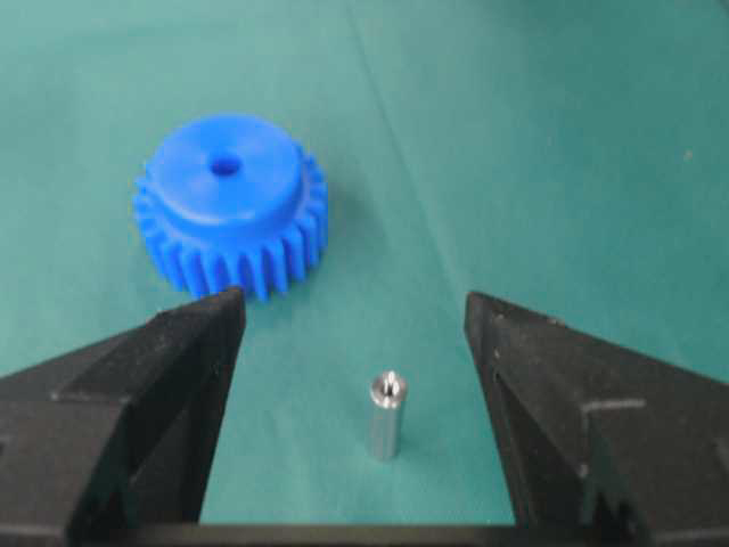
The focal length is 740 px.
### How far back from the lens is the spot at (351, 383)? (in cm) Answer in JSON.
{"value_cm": 28.8}

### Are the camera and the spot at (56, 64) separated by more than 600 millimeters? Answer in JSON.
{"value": false}

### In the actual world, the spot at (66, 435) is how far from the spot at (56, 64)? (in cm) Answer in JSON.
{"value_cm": 36.2}

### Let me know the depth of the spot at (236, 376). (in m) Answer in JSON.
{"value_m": 0.289}

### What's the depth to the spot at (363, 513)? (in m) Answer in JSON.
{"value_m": 0.259}

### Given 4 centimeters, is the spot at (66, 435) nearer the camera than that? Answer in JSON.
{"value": false}

